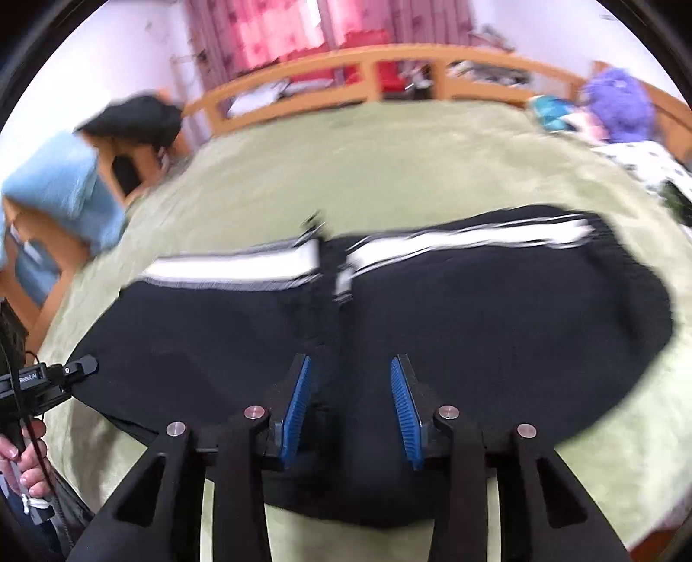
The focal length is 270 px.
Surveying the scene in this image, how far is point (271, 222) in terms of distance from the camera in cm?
37.5

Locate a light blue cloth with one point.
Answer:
(60, 185)

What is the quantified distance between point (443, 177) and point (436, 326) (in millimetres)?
315

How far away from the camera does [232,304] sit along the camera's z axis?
0.236 m

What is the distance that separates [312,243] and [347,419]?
18.1 centimetres

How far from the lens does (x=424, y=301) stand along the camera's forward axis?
200 millimetres

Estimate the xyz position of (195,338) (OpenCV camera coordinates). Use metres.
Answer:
(-0.147, 0.042, 0.217)

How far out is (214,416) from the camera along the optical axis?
169 mm

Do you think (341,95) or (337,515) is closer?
(337,515)

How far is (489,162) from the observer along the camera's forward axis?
0.418 m

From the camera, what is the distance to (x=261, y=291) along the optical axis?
242 mm

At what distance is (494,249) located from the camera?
0.220 meters

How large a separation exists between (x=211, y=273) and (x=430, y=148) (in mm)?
482

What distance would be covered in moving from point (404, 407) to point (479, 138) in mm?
651

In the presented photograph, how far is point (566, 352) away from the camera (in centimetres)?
13.9

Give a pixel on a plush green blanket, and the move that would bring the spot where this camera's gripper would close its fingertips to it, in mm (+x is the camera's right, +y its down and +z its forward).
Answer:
[389, 143], offset (83, -375, 396)

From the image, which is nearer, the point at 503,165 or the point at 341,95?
the point at 503,165

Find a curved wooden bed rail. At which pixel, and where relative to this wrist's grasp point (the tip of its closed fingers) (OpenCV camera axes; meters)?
(368, 65), offset (0.057, -0.849, 0.553)

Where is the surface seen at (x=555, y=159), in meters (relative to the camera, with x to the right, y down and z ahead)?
(0.464, -0.307, 0.416)
